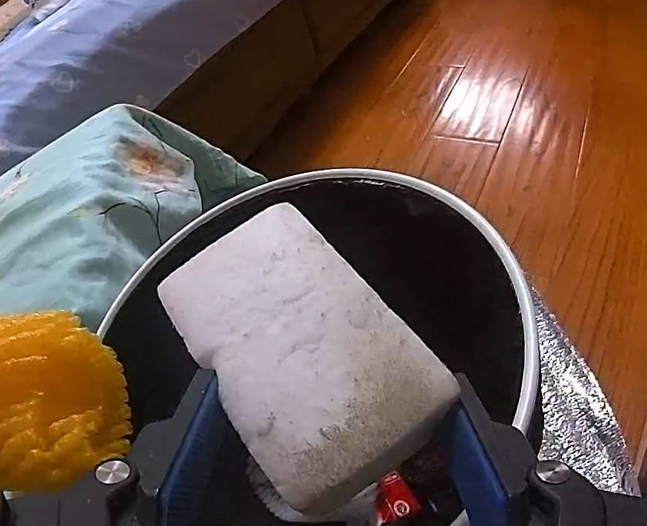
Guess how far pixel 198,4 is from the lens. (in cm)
74.7
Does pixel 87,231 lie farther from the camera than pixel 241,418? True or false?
true
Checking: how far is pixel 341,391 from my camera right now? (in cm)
9.9
